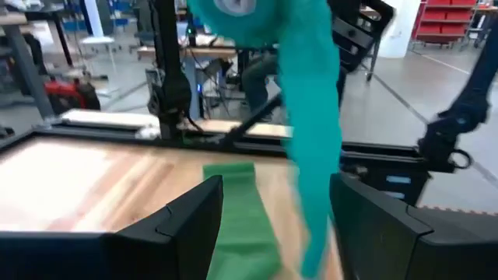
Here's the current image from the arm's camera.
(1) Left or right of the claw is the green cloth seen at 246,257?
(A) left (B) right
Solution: (A)
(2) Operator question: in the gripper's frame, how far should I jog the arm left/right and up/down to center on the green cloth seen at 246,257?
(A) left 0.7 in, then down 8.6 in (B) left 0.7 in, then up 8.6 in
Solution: (A)
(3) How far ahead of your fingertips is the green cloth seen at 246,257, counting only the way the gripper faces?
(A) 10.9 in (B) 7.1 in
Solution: (B)
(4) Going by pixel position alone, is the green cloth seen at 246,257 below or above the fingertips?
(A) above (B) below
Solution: (B)
